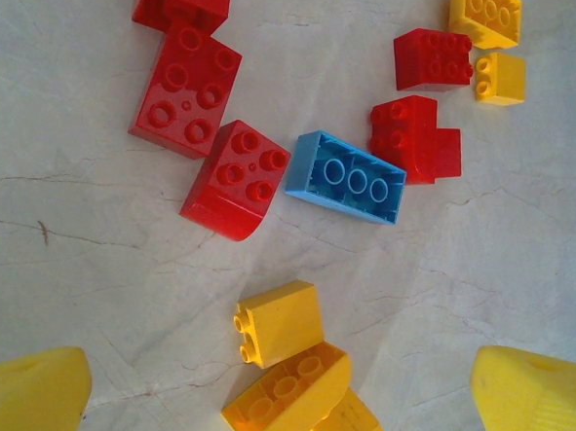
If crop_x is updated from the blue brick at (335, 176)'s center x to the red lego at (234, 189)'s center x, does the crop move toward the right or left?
left
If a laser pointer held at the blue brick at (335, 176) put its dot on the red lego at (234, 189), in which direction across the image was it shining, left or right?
left
